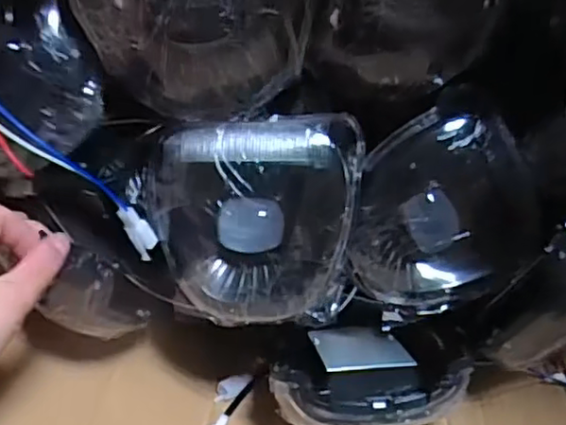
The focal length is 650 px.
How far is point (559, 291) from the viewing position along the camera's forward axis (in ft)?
1.310

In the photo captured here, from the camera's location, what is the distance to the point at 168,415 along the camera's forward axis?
0.465 meters

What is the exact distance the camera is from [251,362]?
0.526 meters

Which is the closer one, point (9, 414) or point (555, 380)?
point (9, 414)

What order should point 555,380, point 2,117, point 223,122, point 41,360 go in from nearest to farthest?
point 2,117 → point 223,122 → point 41,360 → point 555,380

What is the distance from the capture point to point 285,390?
0.418 m

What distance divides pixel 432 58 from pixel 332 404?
22.8 cm

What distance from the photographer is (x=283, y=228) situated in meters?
0.406

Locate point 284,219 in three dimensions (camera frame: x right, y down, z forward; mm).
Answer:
(1, 4, 406)

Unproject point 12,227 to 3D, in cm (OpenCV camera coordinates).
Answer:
(-14.4, 0.8, 34.2)

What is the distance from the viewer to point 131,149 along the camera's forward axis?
408mm

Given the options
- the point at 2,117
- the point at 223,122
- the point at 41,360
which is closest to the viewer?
the point at 2,117

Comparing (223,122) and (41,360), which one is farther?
(41,360)

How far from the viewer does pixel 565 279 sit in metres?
0.397

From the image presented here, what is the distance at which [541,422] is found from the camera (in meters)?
0.447

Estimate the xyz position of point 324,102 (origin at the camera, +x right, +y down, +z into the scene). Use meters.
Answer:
(0.027, -0.072, 0.430)

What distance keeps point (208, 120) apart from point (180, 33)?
0.055m

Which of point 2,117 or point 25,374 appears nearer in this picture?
point 2,117

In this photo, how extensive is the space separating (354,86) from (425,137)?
0.187 ft

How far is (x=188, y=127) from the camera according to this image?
0.385 meters

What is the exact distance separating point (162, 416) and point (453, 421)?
20.9 centimetres

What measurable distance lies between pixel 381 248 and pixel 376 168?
5.9 cm

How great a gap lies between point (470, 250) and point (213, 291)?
6.68 inches
